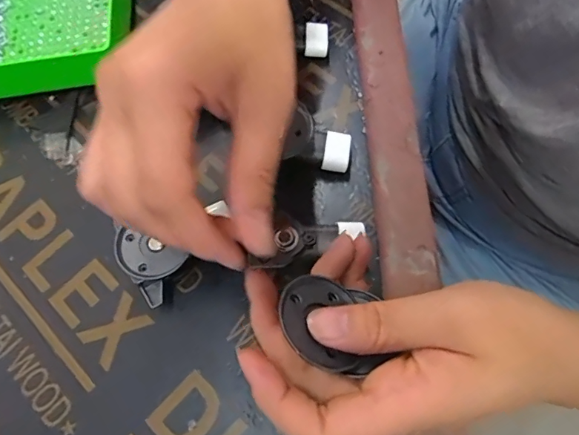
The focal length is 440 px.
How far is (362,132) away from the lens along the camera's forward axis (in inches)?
11.47

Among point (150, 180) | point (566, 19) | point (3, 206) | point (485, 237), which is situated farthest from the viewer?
point (485, 237)

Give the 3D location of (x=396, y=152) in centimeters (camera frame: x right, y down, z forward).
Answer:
(6.7, -4.0, 27.5)

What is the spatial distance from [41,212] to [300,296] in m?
0.196

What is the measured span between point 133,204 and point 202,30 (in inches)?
2.62

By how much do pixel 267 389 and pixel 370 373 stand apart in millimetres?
42

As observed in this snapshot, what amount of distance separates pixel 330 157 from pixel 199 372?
14.5 centimetres

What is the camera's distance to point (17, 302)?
26.8 centimetres

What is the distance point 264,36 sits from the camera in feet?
0.564

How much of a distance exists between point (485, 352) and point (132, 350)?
0.184 m

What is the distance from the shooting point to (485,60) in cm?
31.4

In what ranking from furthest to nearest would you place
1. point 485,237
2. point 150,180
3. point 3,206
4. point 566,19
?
point 485,237 > point 3,206 > point 566,19 > point 150,180

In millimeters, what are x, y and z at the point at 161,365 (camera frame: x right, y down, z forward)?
(-71, 82, 246)

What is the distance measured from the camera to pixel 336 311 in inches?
7.26

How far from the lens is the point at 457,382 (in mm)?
162

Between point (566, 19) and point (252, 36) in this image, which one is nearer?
point (252, 36)

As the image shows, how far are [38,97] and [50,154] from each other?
0.051m

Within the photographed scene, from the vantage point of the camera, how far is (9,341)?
0.259 m

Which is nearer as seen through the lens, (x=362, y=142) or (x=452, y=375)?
(x=452, y=375)

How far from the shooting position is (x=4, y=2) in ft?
1.158

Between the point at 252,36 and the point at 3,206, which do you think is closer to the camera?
the point at 252,36

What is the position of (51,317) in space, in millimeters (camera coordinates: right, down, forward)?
(-140, 59, 262)

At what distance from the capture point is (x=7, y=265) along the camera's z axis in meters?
0.278
